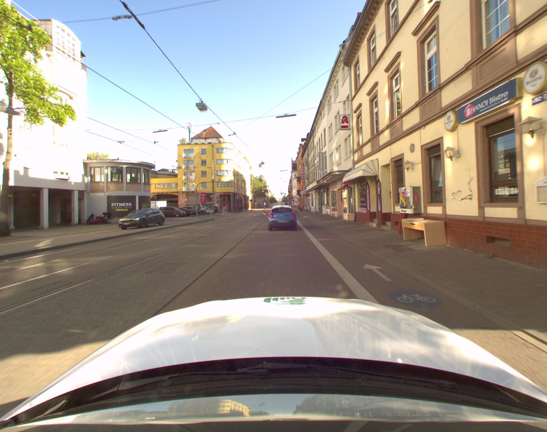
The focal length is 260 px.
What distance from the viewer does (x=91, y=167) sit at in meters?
27.7

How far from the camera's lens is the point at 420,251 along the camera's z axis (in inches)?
293

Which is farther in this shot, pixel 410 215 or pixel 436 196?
pixel 410 215

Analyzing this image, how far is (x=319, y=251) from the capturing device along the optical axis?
8342mm

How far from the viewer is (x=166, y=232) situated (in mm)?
17615

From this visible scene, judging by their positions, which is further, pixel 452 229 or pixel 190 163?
pixel 190 163

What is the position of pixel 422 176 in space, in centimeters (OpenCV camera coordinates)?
(554, -147, 944)

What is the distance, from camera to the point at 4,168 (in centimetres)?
1653

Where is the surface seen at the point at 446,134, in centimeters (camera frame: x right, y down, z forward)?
(545, -253, 787)

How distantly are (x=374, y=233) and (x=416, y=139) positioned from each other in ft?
14.7

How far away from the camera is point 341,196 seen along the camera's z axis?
2488cm

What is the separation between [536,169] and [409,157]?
5.46m

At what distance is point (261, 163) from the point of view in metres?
26.2

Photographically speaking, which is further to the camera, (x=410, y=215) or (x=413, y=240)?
(x=410, y=215)

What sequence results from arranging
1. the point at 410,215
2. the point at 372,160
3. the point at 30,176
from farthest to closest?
1. the point at 30,176
2. the point at 372,160
3. the point at 410,215

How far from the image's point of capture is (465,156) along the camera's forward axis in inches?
282

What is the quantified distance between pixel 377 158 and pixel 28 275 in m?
14.5

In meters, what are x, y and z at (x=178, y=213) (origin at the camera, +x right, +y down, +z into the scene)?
(-14.52, -0.54, 40.68)

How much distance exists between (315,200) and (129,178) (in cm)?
2728

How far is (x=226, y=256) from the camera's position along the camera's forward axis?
316 inches

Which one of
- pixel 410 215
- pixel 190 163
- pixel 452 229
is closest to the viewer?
pixel 452 229

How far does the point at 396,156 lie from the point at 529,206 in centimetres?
654

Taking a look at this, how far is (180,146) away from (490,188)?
66.1 m
